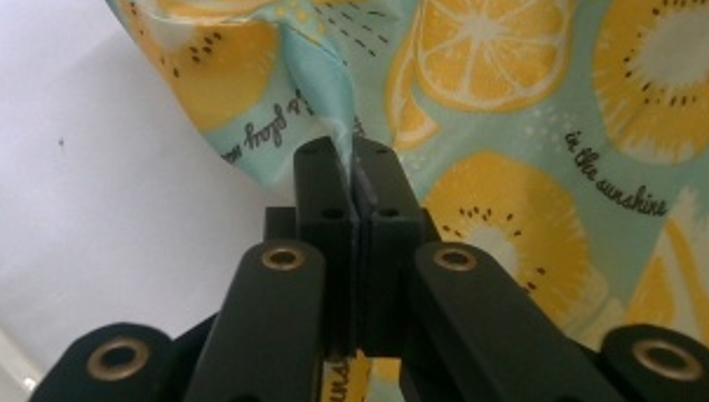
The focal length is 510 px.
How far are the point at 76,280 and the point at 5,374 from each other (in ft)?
0.102

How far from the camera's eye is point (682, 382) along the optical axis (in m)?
0.062

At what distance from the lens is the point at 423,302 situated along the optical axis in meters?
0.075

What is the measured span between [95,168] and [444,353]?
0.463 feet

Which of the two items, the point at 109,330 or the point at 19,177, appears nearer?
the point at 109,330

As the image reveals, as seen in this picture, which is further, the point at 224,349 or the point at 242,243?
the point at 242,243

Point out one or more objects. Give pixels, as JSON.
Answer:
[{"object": "fabric", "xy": [325, 111]}]

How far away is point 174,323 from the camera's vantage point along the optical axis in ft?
0.499

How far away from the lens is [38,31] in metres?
0.178

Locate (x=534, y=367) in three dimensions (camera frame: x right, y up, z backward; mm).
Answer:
(20, -19, -59)

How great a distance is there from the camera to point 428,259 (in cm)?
8.0

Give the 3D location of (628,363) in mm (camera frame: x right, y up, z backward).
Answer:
(32, -19, -64)

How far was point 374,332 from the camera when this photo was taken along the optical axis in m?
0.090

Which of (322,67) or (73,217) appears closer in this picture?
(322,67)

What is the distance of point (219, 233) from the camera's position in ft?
0.544

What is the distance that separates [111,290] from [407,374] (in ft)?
0.350

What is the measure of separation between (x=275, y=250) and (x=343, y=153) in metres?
0.040

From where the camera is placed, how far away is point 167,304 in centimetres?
15.4
